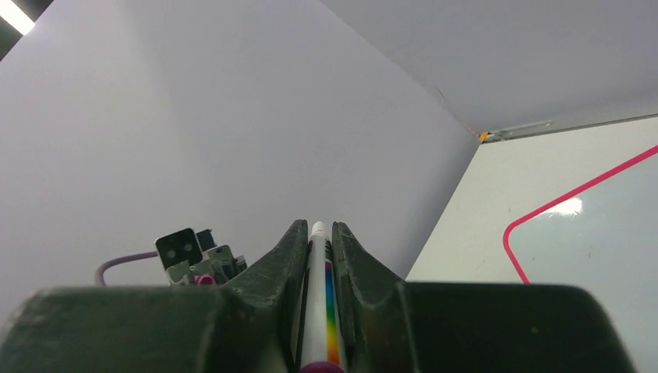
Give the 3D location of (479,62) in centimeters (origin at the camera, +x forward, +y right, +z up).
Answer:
(69.1, 31.6, 25.5)

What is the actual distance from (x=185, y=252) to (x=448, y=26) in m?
0.62

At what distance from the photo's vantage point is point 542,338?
30 mm

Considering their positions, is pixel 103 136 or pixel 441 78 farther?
pixel 441 78

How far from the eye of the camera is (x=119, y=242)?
65.5 centimetres

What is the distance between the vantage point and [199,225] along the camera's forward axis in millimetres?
702

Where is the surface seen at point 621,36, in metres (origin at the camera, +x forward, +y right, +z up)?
(0.492, 0.437, 0.221)

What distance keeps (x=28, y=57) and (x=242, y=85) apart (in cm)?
38.2

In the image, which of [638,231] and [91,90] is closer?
[638,231]

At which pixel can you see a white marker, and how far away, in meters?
(316, 311), 0.091 meters

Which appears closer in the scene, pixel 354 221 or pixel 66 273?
pixel 66 273

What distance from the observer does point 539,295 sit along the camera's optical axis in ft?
0.11

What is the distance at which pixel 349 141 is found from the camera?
0.81 m

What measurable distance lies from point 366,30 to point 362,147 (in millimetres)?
274

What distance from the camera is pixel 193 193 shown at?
69.8cm

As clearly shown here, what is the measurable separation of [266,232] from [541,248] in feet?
1.74

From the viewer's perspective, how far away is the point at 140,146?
666mm

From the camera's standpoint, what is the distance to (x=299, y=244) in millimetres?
111
